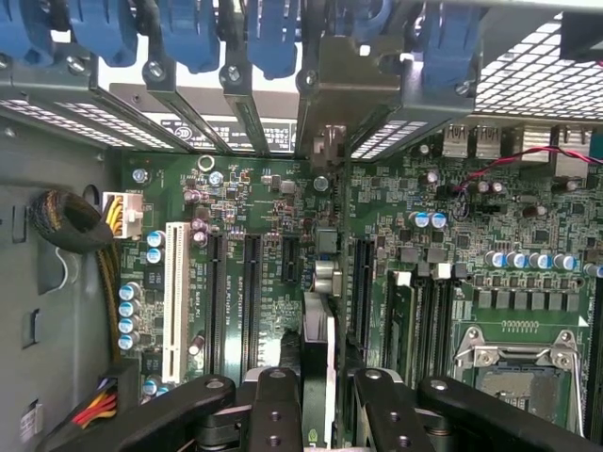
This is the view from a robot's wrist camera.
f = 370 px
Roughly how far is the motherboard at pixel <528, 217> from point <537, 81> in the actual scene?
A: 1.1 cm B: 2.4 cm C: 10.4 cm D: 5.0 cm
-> C
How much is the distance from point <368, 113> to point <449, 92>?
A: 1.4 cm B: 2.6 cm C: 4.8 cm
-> B
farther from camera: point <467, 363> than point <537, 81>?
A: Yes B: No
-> A
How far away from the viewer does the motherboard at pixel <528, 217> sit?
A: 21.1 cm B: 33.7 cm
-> A
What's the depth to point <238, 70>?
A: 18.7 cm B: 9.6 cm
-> B
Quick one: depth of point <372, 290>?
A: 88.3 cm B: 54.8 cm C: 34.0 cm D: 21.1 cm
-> D
